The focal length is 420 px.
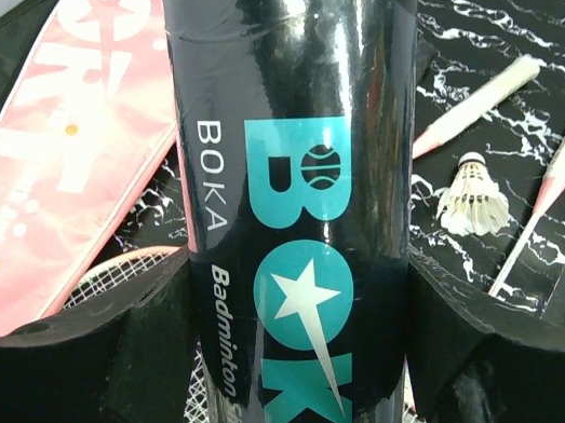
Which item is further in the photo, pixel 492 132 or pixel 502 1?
pixel 502 1

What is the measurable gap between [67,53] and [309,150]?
1.578 ft

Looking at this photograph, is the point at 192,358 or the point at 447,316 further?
the point at 192,358

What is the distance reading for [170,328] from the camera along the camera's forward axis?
0.343 feet

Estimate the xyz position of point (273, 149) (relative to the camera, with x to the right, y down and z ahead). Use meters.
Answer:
(-0.002, -0.013, 0.090)

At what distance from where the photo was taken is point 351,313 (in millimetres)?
103

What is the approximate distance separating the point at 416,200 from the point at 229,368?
354 mm

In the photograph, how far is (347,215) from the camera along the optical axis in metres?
0.095

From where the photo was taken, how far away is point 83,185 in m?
0.415

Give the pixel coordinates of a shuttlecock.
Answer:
(474,196)

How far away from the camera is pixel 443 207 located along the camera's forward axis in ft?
1.342

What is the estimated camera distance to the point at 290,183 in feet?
0.302

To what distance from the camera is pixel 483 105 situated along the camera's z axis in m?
0.447

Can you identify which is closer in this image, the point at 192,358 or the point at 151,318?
the point at 151,318

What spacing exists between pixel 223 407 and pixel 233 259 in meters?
0.047

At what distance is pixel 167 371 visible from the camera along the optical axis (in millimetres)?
104

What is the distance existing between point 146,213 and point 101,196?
0.146 feet

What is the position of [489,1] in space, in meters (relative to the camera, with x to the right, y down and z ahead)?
(0.276, -0.280, 0.535)
